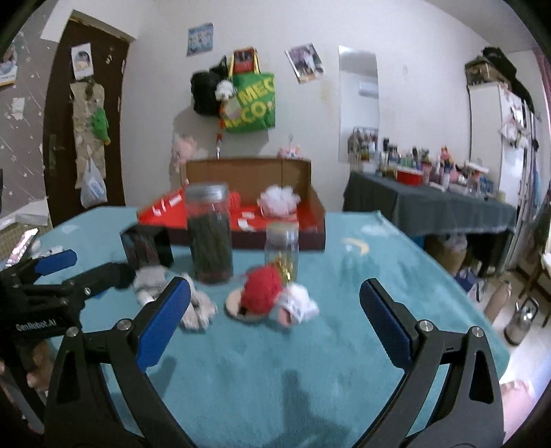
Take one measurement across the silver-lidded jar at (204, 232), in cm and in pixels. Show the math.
Real size ≈ 5.3 cm
Edges: (188, 234), (230, 231)
Size in the image = sqrt((230 - 188)^2 + (234 - 231)^2) = 42 px
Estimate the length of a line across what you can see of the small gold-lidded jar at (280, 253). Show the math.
Real size ≈ 4.1 cm
Edges: (264, 253), (298, 253)
Size in the image = 298 - 264 = 34 px
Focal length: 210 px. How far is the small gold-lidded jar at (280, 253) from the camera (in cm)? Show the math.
Depth = focal length * real size / size in the image = 210 * 4.1 / 34 = 25.3 cm
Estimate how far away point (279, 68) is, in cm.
116.5
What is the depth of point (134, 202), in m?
1.540
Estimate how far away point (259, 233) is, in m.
0.339
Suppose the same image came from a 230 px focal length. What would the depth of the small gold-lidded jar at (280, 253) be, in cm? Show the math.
Depth = focal length * real size / size in the image = 230 * 4.1 / 34 = 27.7 cm
